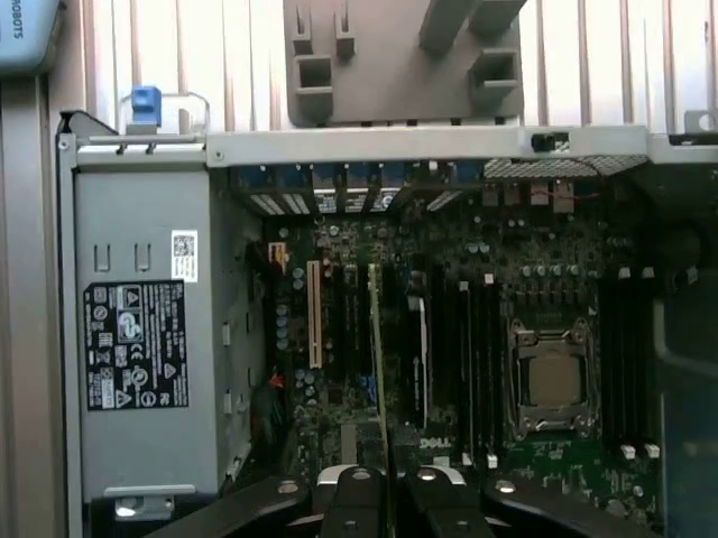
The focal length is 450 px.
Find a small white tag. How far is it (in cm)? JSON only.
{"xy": [185, 253], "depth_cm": 22.1}
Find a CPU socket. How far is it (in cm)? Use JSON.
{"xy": [552, 376], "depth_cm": 36.9}
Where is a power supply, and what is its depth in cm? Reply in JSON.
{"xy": [136, 337], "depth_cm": 22.0}
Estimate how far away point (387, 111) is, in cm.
38.6
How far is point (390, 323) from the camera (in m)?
0.371
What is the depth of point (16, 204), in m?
0.375
